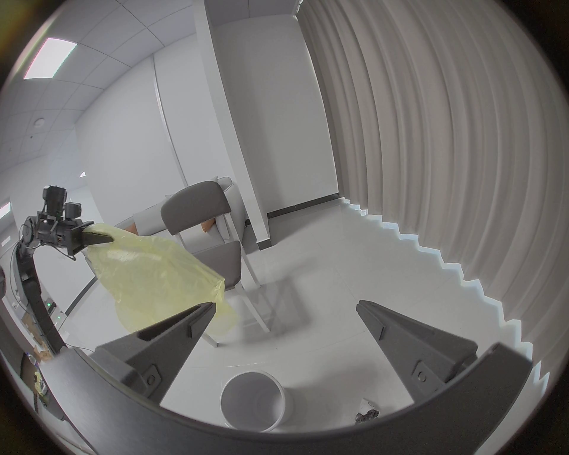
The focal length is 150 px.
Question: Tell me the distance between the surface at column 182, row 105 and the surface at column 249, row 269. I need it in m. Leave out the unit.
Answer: 2.17

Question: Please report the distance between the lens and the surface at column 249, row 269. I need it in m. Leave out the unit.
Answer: 0.99

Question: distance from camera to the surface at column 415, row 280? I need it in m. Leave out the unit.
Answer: 0.74

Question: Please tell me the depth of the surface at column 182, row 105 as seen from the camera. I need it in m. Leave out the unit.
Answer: 1.40

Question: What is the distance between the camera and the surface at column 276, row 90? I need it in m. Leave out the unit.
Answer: 1.52

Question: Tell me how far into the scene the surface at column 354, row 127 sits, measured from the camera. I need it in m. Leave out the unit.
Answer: 1.27

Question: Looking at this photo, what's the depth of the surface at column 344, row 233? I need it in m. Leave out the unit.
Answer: 1.41

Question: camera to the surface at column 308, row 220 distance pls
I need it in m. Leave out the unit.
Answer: 1.84

